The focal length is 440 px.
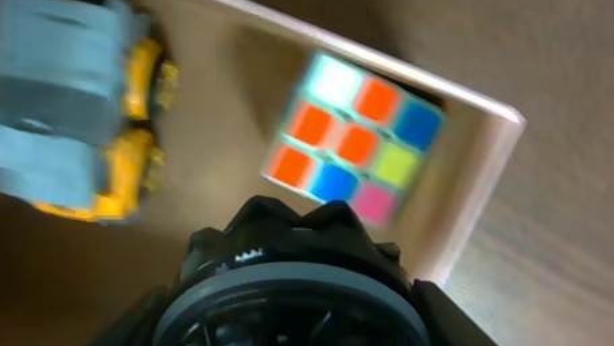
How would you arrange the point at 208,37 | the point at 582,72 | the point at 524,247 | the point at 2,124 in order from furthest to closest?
1. the point at 524,247
2. the point at 582,72
3. the point at 208,37
4. the point at 2,124

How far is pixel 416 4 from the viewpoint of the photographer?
223 millimetres

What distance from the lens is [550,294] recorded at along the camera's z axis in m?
0.276

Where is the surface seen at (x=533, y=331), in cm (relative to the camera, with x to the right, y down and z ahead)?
(13.8, 9.7, 28.2)

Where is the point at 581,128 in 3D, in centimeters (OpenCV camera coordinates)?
(15.1, -2.5, 24.9)

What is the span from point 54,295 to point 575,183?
0.304 metres

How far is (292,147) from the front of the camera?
18.0 cm

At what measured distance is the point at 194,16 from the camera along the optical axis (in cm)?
21.2

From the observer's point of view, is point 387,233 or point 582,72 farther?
point 582,72

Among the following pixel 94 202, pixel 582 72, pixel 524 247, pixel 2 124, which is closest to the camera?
pixel 2 124

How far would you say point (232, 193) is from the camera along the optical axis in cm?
24.0

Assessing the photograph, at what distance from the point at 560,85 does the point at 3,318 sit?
0.324 meters

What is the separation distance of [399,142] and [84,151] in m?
0.121

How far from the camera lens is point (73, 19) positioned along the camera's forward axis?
0.150 m

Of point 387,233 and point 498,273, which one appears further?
point 498,273

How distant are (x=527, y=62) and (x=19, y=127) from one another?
0.240 m

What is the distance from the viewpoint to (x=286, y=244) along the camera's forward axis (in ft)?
0.274

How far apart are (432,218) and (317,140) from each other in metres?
0.054

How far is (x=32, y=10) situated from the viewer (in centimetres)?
14.7

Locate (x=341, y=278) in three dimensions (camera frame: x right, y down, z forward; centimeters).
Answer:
(0.6, 1.8, 7.9)

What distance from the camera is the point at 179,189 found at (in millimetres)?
236

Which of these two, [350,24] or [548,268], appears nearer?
[350,24]

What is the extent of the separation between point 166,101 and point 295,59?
69mm
